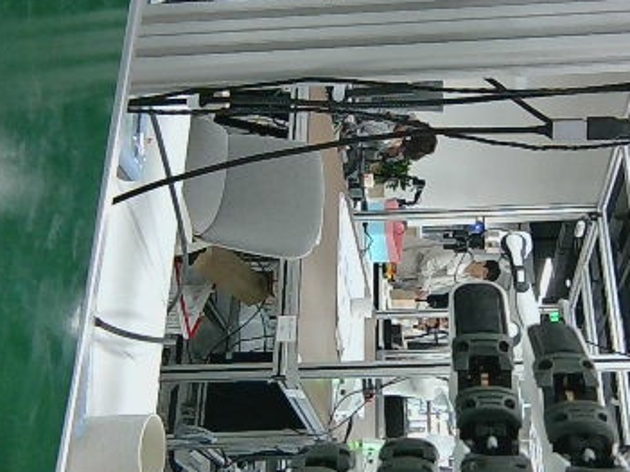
Report the depth value at the spot at <483, 11>. (Unit: meters) Digits only.
0.578
Tell me the distance between the camera and the spot at <505, 18>. (Unit: meters) Digits only.
0.575
please estimate depth for the spot at <458, 393>
(Unit: meters) Digits only.
0.232
